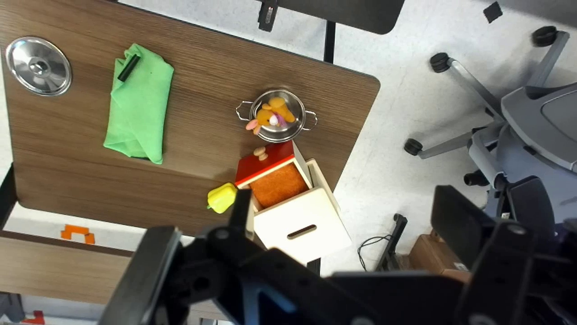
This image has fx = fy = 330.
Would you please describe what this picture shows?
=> A view from above of a wooden table holding a cloth, a metal lid, a small pot with a toy in it and a little drawer unit, with an office chair on the floor nearby and a dark gripper in the foreground.
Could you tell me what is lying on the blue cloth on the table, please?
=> The cloth is green; a black object.
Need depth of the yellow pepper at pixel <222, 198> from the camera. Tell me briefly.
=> The range from the camera to the yellow pepper at pixel <222, 198> is 65.4 cm.
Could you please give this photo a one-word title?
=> Workspace
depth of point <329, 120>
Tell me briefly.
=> Point <329, 120> is at a depth of 61.2 cm.
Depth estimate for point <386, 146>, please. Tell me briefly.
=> In this image, the depth of point <386, 146> is roughly 147.1 cm.
